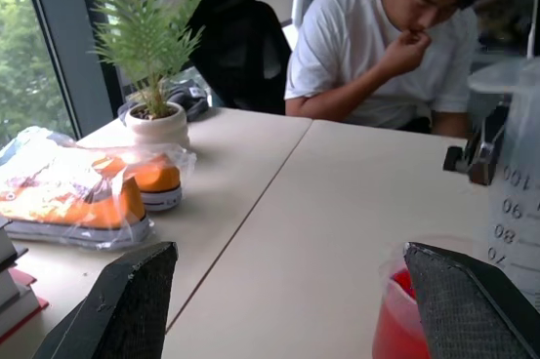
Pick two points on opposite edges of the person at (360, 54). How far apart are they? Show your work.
True span ~ 45.3 cm
Endpoints: (295, 48), (470, 65)
Span in the image = sqrt((470 - 295)**2 + (65 - 48)**2) = 176 px
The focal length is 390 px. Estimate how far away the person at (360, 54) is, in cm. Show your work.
Depth = focal length * true span / span in the image = 390 * 45.3 / 176 = 100.4 cm
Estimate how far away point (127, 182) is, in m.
0.430
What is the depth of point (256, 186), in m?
0.557
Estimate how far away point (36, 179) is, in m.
0.436
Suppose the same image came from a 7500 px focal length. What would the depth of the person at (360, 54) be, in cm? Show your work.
Depth = focal length * true span / span in the image = 7500 * 45.3 / 176 = 1930.4 cm
